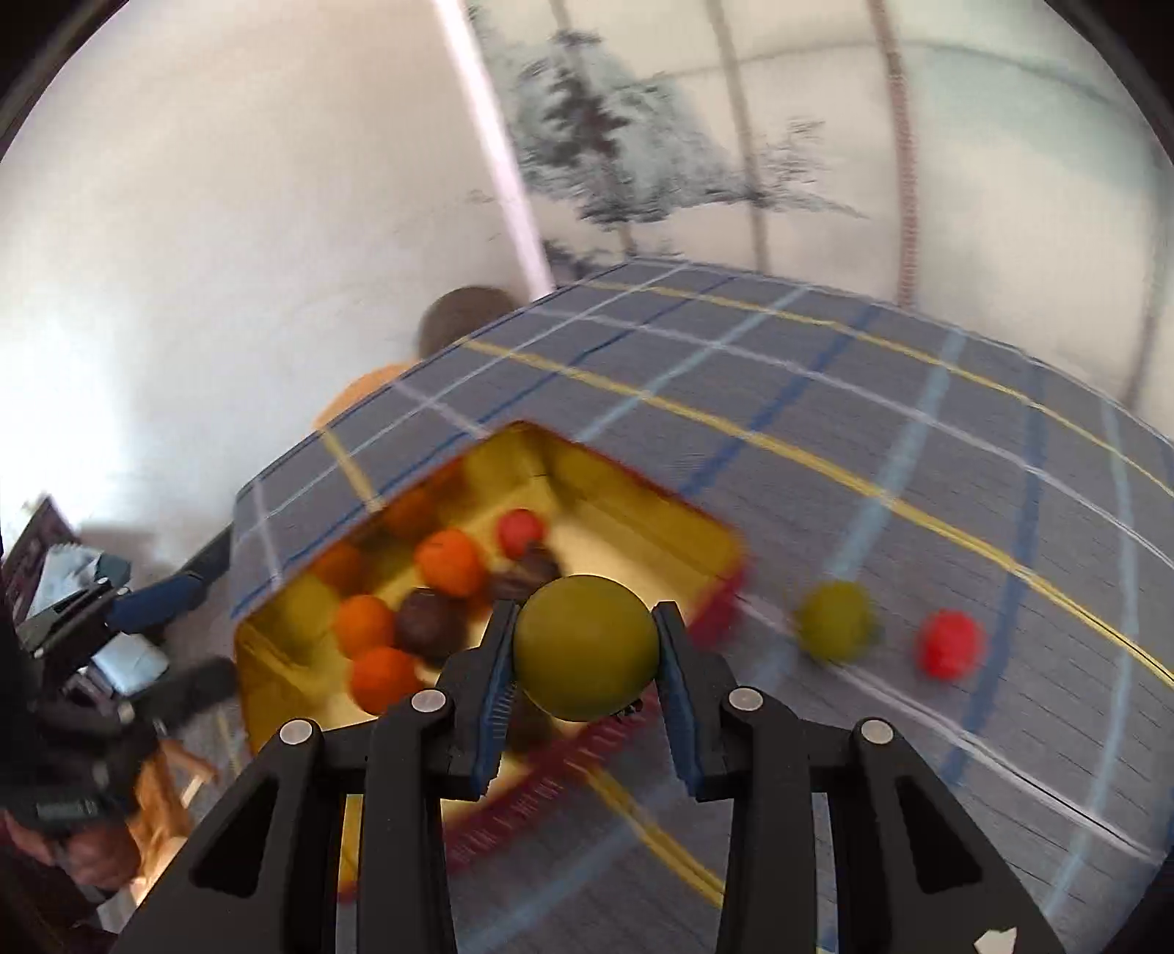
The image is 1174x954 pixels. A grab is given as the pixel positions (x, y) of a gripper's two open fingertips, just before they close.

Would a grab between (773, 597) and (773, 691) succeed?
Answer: No

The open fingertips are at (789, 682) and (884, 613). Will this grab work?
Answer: Yes

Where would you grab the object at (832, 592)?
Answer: [[773, 613], [884, 659]]

